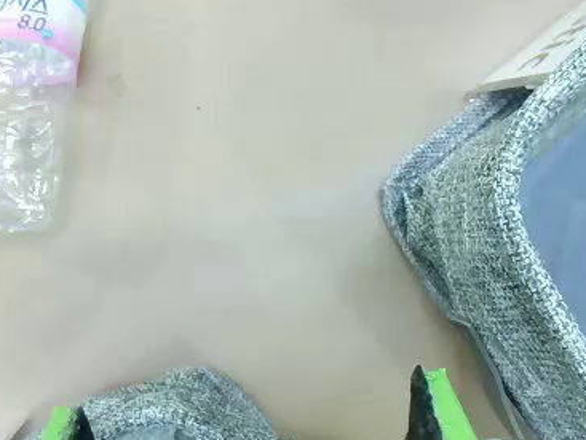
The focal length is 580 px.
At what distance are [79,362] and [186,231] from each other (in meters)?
0.079

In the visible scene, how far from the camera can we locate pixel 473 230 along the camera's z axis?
6.07 inches

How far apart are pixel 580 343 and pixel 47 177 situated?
0.707ft

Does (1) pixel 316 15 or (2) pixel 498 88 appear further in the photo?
(1) pixel 316 15

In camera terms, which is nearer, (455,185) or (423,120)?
(455,185)

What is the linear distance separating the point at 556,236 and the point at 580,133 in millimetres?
51

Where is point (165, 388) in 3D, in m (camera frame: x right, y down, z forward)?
(-0.049, 0.066, 0.217)

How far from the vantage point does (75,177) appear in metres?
0.261

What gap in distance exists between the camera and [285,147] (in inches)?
10.20

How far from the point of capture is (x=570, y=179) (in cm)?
24.6

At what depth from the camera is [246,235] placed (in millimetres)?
255

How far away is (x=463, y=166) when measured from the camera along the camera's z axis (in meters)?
0.176

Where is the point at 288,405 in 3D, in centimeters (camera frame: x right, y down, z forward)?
(-0.1, 8.1, 24.4)

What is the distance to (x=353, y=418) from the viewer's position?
24.2 centimetres

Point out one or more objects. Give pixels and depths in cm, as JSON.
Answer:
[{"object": "labelled plastic bottle", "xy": [16, 82], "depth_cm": 22.9}]

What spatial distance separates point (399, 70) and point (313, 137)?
52 millimetres

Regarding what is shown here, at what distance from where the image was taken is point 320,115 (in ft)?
0.855
